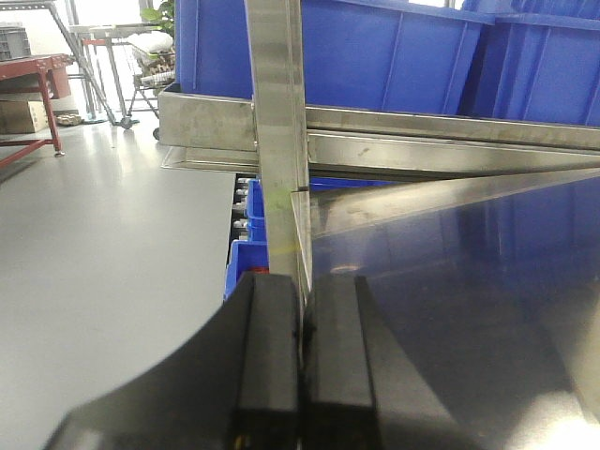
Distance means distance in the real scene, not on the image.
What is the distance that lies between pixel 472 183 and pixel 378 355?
57.4cm

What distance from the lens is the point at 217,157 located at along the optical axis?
624 millimetres

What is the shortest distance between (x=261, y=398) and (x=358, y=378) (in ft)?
0.06

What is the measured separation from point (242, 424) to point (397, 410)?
23mm

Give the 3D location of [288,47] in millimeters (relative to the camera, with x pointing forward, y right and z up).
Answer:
(522, -3, 177)

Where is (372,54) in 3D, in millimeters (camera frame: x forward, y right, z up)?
(668, 118, 215)

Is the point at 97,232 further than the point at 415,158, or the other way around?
the point at 97,232

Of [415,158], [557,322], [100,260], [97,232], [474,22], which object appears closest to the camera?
[557,322]

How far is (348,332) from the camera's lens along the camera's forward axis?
0.292 feet

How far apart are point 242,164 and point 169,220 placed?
179.2 centimetres

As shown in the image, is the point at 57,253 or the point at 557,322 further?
the point at 57,253

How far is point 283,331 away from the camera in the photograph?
90mm

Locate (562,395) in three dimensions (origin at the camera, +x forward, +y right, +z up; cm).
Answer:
(25.1, 14.6, -10.4)

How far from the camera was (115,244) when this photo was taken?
2.10 meters

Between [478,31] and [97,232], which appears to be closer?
[478,31]

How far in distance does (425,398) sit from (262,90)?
19.62 inches

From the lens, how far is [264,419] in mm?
69

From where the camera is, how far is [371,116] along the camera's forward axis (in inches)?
24.13

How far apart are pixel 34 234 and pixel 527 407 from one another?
239.1cm

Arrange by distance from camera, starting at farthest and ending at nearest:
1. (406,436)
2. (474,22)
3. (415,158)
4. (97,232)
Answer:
(97,232)
(474,22)
(415,158)
(406,436)

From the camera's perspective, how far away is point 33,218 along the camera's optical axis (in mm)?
2405

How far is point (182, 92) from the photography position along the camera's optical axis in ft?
2.17

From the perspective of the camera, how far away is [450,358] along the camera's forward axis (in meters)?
0.28
